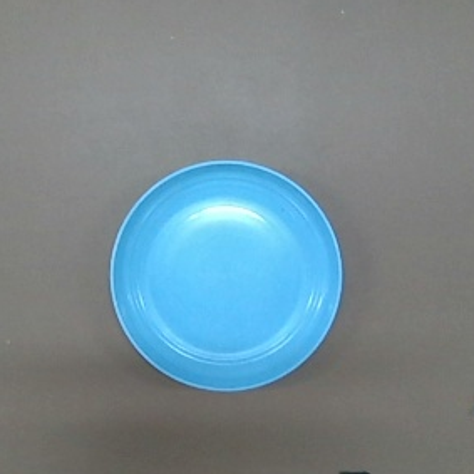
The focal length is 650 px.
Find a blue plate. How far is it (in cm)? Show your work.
Pixel: (228, 277)
Edge pixels: (109, 276), (342, 276)
Size in pixels = 342 − 109 = 233 px
True size ≈ 19.8 cm
Distance from the camera = focal length × true size ÷ size in pixels = 650 × 19.8 ÷ 233 = 55.2 cm
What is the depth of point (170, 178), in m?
0.548
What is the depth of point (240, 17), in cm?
56.8
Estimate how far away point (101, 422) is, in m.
0.587
